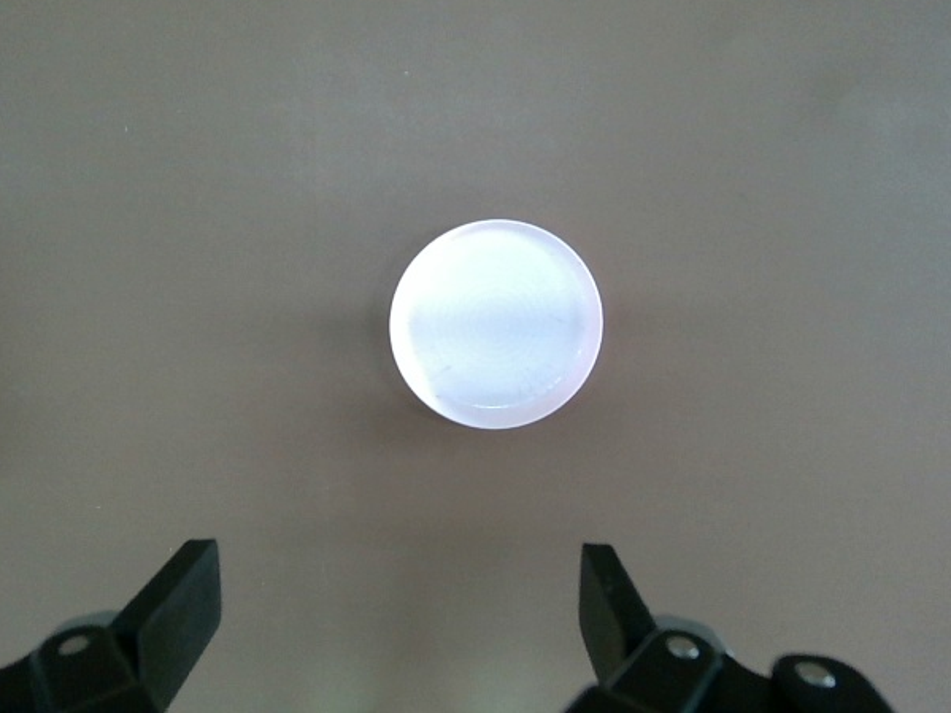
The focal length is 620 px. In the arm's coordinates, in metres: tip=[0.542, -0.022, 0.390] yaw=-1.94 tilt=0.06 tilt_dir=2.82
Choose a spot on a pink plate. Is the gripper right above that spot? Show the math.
Pink plate: at (496, 323)
Going straight down, the gripper lands at: (429, 326)
Error right in the image ≈ 0.059 m
Error up in the image ≈ 0.002 m
Image right, in the arm's axes = (cos(yaw), sin(yaw)) = (cos(-1.94), sin(-1.94)) = (-0.361, -0.933)
Image up, in the arm's axes = (-sin(yaw), cos(yaw)) = (0.933, -0.361)
Move = error right * image right + error up * image up = 0.059 * (-0.361, -0.933) + 0.002 * (0.933, -0.361) = (-0.019, -0.056) m
Target = tip + move = (0.542, -0.022) + (-0.019, -0.056) = (0.523, -0.078) m
Length of the move = sqrt((-0.019)^2 + (-0.056)^2) = 0.059 m
Lined up (within 0.02 m)? 0.059 >= 0.02, so no
